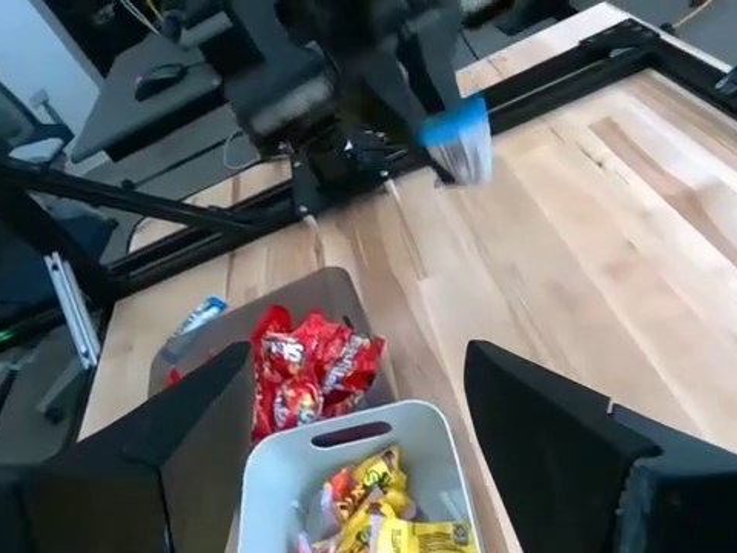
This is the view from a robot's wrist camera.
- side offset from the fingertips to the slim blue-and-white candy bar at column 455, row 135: right by 53 millimeters
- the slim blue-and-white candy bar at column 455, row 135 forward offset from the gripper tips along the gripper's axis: 146 millimeters
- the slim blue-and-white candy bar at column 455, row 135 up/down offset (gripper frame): up by 35 millimeters
